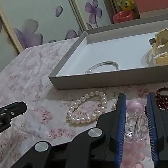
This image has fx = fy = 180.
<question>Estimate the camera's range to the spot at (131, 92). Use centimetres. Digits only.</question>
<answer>27</answer>
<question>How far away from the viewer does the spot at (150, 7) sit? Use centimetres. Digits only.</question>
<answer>173</answer>
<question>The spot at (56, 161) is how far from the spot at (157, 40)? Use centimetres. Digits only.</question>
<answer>29</answer>
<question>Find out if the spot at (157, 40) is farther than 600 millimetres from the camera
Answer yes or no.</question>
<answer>No.</answer>
